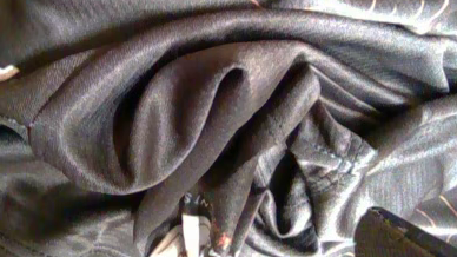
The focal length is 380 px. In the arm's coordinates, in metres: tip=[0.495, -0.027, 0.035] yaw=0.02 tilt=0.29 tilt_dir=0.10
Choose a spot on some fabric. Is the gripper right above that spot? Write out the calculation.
Fabric: at (249, 40)
Spot straight below the gripper: (158, 180)
Error right in the picture ≈ 0.028 m
Error up in the picture ≈ 0.037 m
Picture right, in the arm's axes = (cos(yaw), sin(yaw)) = (cos(0.02), sin(0.02)) = (1.000, 0.020)
Picture up, in the arm's axes = (-sin(yaw), cos(yaw)) = (-0.020, 1.000)
Move = error right × picture right + error up × picture up = 0.028 × (1.000, 0.020) + 0.037 × (-0.020, 1.000) = (0.027, 0.038) m
Goal = tip + move = (0.495, -0.027) + (0.027, 0.038) = (0.522, 0.011) m
Length of the move = √(0.027² + 0.038²) = 0.047 m
Lined up (within 0.02 m)? 0.047 ≥ 0.02, so no
